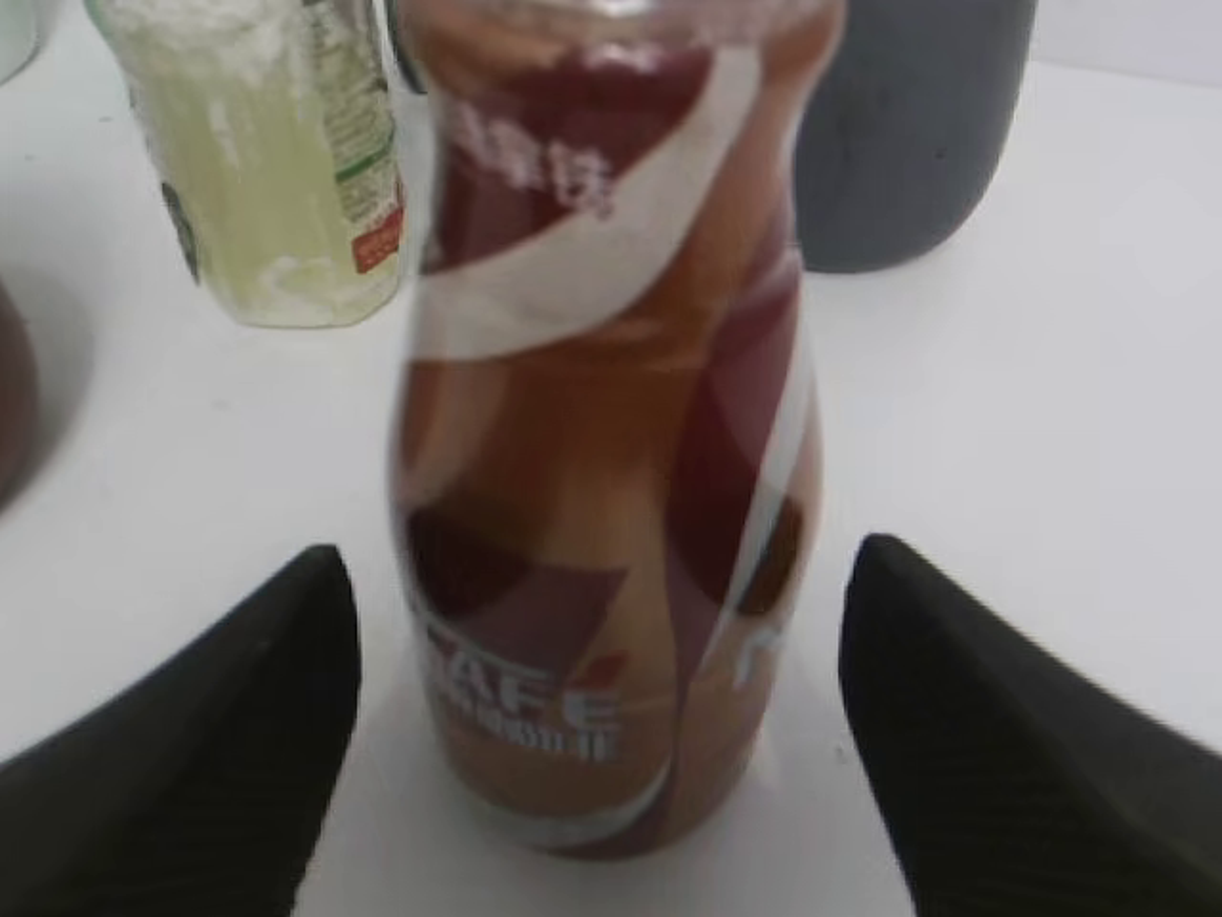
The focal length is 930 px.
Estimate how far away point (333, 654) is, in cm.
11.1
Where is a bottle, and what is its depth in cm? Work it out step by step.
Pixel: (260, 96)
Opposite edges: (159, 170), (391, 139)
Span in the image = √((391 - 159)² + (170 - 139)²) = 234 px
True span ≈ 5.0 cm
Distance = focal length × true span / span in the image = 930 × 5.0 / 234 = 19.9 cm
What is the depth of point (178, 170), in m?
0.205
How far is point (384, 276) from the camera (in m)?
0.234
